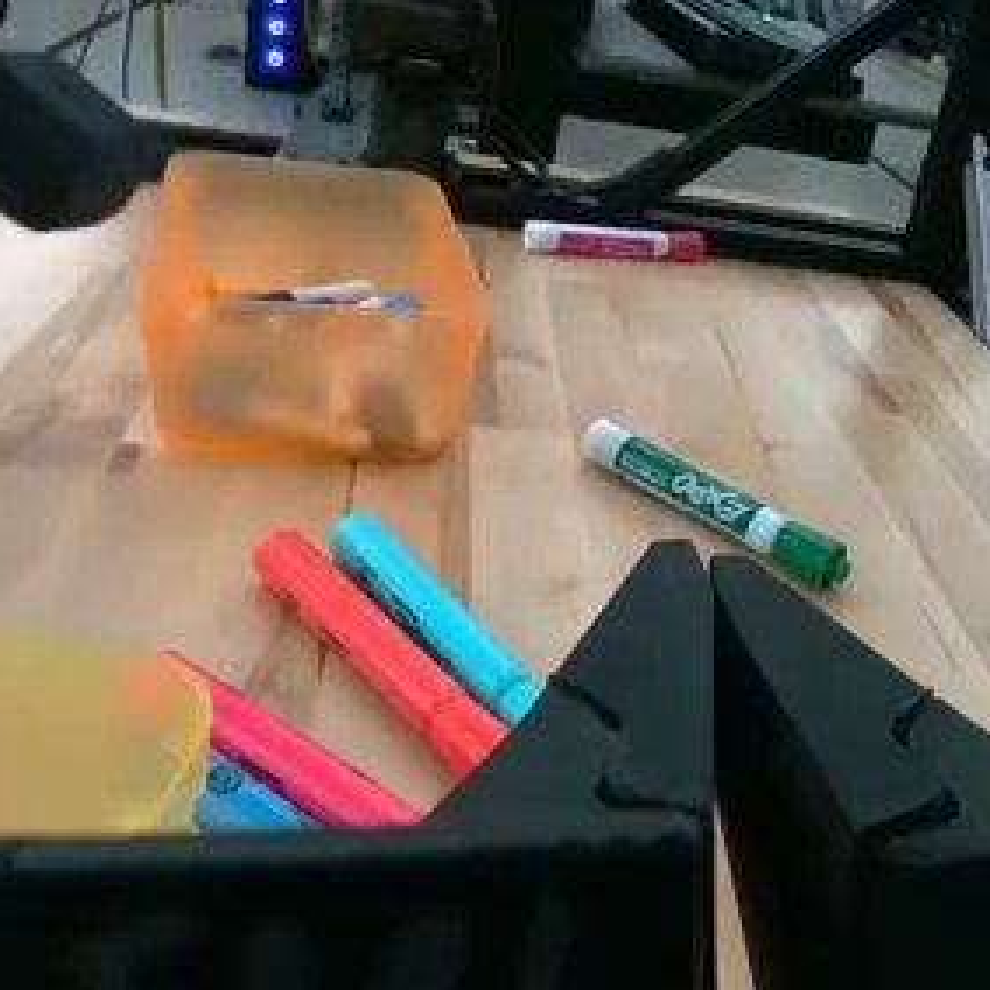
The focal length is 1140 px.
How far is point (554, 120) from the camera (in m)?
1.036
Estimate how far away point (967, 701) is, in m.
0.369
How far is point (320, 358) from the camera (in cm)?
42.6
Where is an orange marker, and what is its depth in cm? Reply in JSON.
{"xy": [460, 729], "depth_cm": 30.9}
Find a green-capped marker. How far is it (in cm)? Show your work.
Pixel: (802, 550)
Edges: (587, 437), (849, 577)
Span in pixels = √((849 - 587)² + (577 - 437)²) = 297 px
Real span ≈ 12.0 cm
Distance = focal length × real span / span in pixels = 1140 × 12.0 / 297 = 46.1 cm
